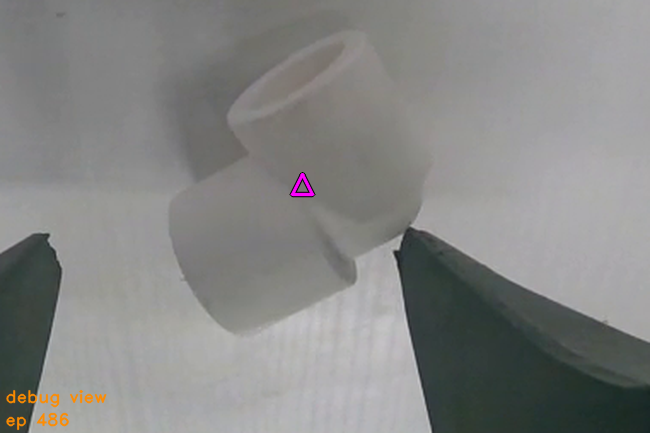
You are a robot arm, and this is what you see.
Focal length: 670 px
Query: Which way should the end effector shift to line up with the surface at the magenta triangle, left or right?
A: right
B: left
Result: A
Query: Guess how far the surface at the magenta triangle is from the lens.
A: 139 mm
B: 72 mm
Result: A
